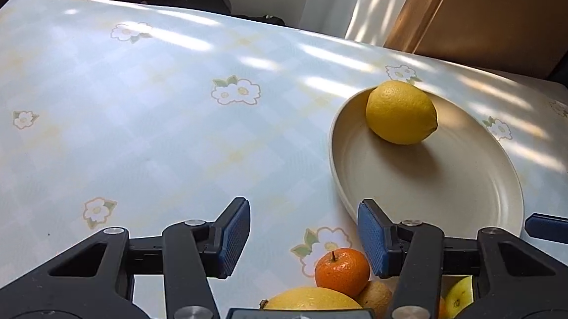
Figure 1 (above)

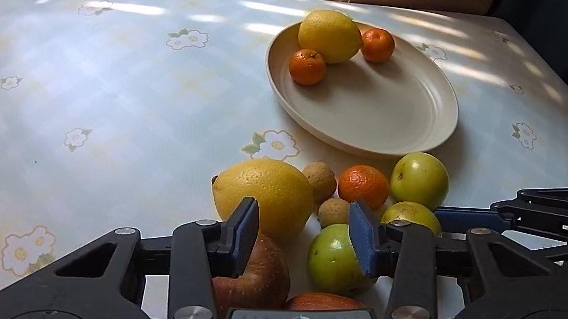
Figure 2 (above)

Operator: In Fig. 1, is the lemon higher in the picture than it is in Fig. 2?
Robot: no
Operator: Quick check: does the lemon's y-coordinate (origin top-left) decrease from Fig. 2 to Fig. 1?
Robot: no
